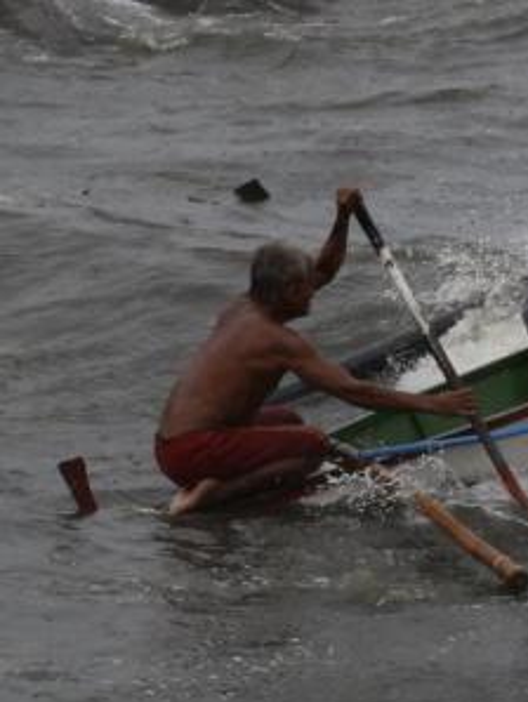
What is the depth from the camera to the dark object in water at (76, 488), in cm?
1707.8
